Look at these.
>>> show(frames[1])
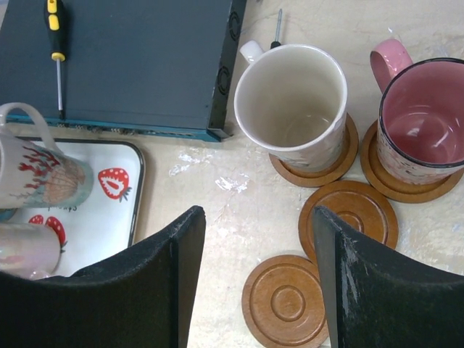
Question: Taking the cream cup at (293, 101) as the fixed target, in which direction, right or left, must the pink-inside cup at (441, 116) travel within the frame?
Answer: left

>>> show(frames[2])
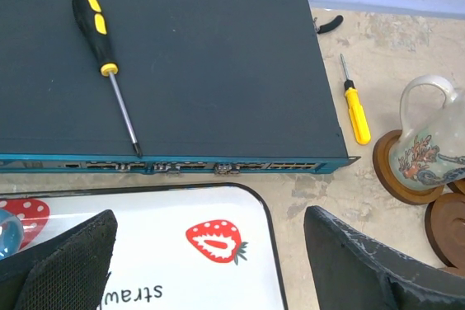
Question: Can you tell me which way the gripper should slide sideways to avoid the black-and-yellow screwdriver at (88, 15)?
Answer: right

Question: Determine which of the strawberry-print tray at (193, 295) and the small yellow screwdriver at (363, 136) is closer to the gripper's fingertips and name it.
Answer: the strawberry-print tray

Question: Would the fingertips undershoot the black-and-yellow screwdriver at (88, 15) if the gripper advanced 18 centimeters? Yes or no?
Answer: yes

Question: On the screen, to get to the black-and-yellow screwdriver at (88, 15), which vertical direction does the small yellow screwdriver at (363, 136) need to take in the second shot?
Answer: up

